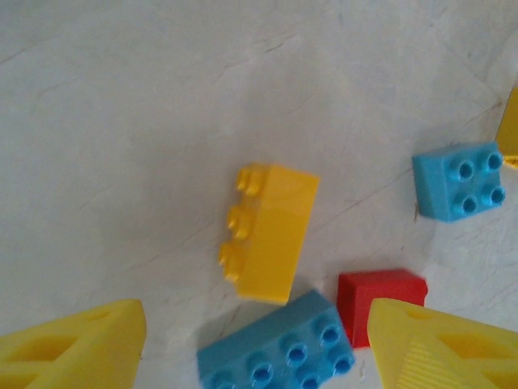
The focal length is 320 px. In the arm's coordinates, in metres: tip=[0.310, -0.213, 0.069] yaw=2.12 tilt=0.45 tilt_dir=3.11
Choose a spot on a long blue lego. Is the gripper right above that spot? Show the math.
Long blue lego: pixel (279, 344)
Going straight down, the gripper lands at: (241, 291)
Gap right in the image ~ 0.019 m
Gap up in the image ~ -0.029 m
Image right, in the arm's axes = (cos(yaw), sin(yaw)) = (cos(2.12), sin(2.12)) = (-0.522, 0.853)
Image up, in the arm's axes = (-sin(yaw), cos(yaw)) = (-0.853, -0.522)
Move = gap right * image right + gap up * image up = 0.019 * (-0.522, 0.853) + (-0.029) * (-0.853, -0.522) = (0.015, 0.031) m
Target = tip + move = (0.310, -0.213) + (0.015, 0.031) = (0.325, -0.182) m
Length of the move = sqrt(0.015**2 + 0.031**2) = 0.034 m
Lined up (within 0.02 m)? 0.034 >= 0.02, so no
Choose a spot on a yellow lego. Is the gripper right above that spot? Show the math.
Yellow lego: pixel (269, 232)
Going straight down, the gripper lands at: (241, 291)
Gap right in the image ~ 0.010 m
Gap up in the image ~ 0.021 m
Image right, in the arm's axes = (cos(yaw), sin(yaw)) = (cos(2.12), sin(2.12)) = (-0.522, 0.853)
Image up, in the arm's axes = (-sin(yaw), cos(yaw)) = (-0.853, -0.522)
Move = gap right * image right + gap up * image up = 0.010 * (-0.522, 0.853) + 0.021 * (-0.853, -0.522) = (-0.023, -0.002) m
Target = tip + move = (0.310, -0.213) + (-0.023, -0.002) = (0.287, -0.215) m
Length of the move = sqrt((-0.023)**2 + (-0.002)**2) = 0.023 m
Lined up (within 0.02 m)? 0.023 >= 0.02, so no
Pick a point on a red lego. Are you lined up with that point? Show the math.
Red lego: pixel (374, 285)
Going straight down, the gripper lands at: (241, 291)
Gap right in the image ~ 0.064 m
Gap up in the image ~ -0.010 m
Image right, in the arm's axes = (cos(yaw), sin(yaw)) = (cos(2.12), sin(2.12)) = (-0.522, 0.853)
Image up, in the arm's axes = (-sin(yaw), cos(yaw)) = (-0.853, -0.522)
Move = gap right * image right + gap up * image up = 0.064 * (-0.522, 0.853) + (-0.010) * (-0.853, -0.522) = (-0.025, 0.060) m
Target = tip + move = (0.310, -0.213) + (-0.025, 0.060) = (0.285, -0.153) m
Length of the move = sqrt((-0.025)**2 + 0.060**2) = 0.065 m
Lined up (within 0.02 m)? 0.065 >= 0.02, so no
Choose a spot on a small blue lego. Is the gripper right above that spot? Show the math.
Small blue lego: pixel (457, 180)
Going straight down, the gripper lands at: (241, 291)
Gap right in the image ~ 0.099 m
Gap up in the image ~ 0.038 m
Image right, in the arm's axes = (cos(yaw), sin(yaw)) = (cos(2.12), sin(2.12)) = (-0.522, 0.853)
Image up, in the arm's axes = (-sin(yaw), cos(yaw)) = (-0.853, -0.522)
Move = gap right * image right + gap up * image up = 0.099 * (-0.522, 0.853) + 0.038 * (-0.853, -0.522) = (-0.084, 0.065) m
Target = tip + move = (0.310, -0.213) + (-0.084, 0.065) = (0.226, -0.148) m
Length of the move = sqrt((-0.084)**2 + 0.065**2) = 0.106 m
Lined up (within 0.02 m)? 0.106 >= 0.02, so no
